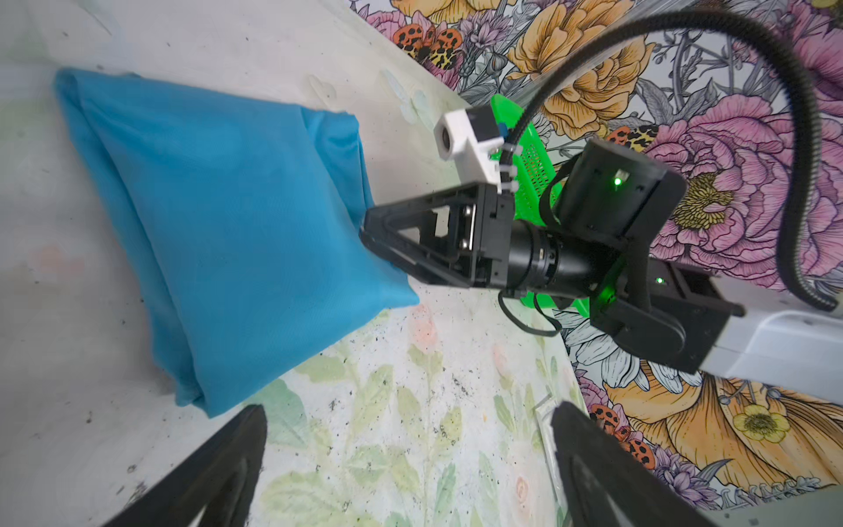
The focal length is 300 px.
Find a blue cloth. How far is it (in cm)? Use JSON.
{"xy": [232, 183], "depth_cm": 19.0}
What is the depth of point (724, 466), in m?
0.54
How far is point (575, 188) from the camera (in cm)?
22.7
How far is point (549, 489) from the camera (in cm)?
39.3
